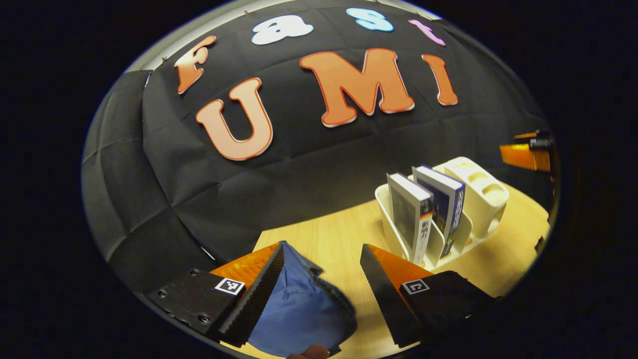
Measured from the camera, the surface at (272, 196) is 64 centimeters away.
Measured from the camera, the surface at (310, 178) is 60 centimeters away.
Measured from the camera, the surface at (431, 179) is 27 centimeters away.
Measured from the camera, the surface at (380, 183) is 62 centimeters away.
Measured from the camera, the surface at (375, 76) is 38 centimeters away.
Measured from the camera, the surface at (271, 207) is 67 centimeters away.
